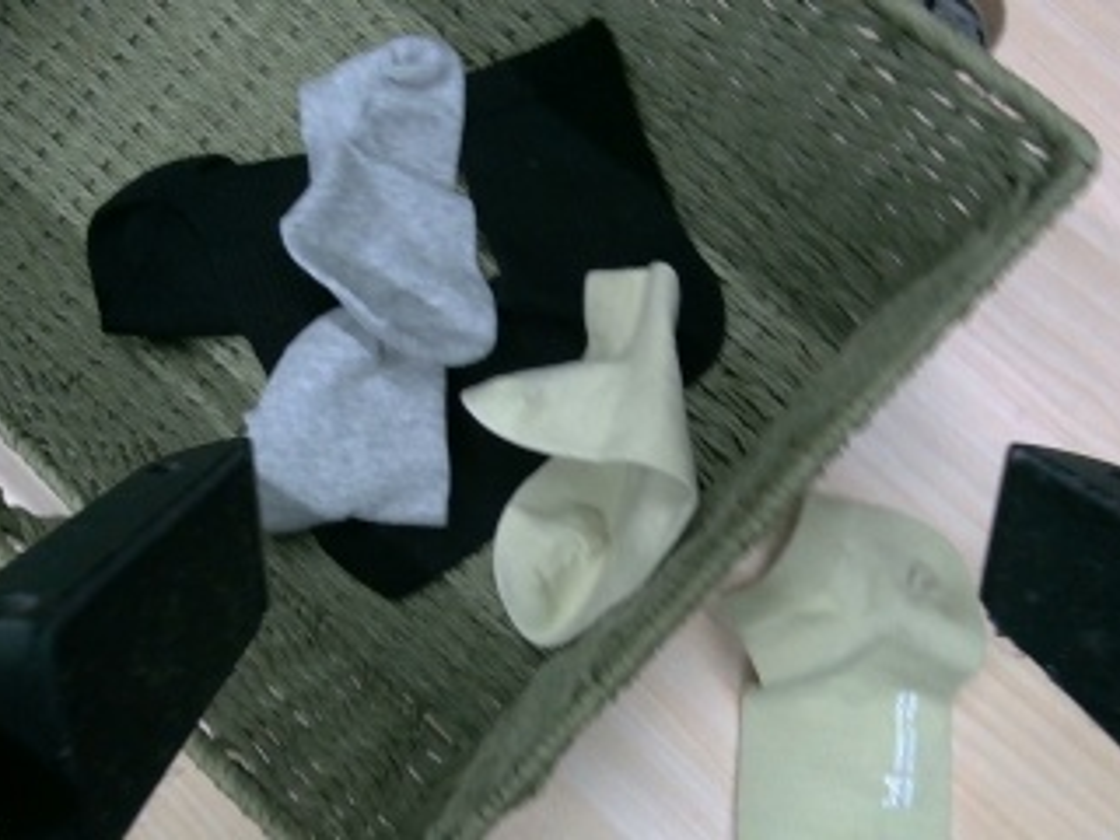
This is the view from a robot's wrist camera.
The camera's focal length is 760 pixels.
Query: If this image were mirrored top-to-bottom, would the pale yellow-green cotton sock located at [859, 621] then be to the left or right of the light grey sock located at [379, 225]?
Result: Right.
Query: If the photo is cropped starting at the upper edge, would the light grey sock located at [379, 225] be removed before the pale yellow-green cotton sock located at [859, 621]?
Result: Yes.
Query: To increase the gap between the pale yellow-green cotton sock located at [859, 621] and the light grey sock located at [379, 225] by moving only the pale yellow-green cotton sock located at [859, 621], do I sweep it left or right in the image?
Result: Right.
